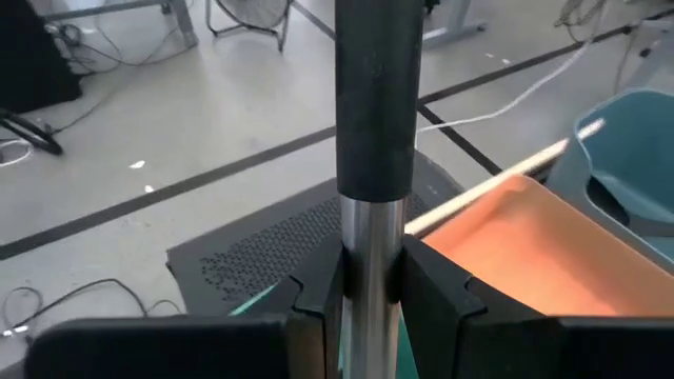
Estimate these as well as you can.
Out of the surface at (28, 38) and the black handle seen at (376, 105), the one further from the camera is the surface at (28, 38).
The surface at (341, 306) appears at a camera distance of nine centimetres.
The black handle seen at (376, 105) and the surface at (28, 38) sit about two hundred twenty-one centimetres from each other.
